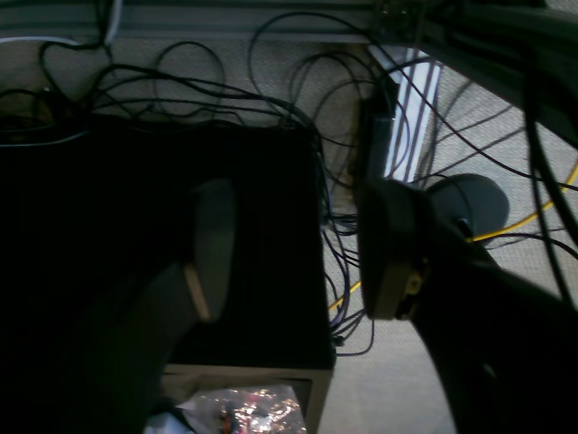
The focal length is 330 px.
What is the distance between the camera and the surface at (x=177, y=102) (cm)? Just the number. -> 62.2
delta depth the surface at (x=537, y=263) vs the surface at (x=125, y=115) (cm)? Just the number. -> 16.6
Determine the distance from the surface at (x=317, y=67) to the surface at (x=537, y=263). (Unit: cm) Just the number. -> 74.0
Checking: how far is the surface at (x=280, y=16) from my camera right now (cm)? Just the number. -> 52.3
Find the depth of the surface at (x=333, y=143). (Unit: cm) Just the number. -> 64.3
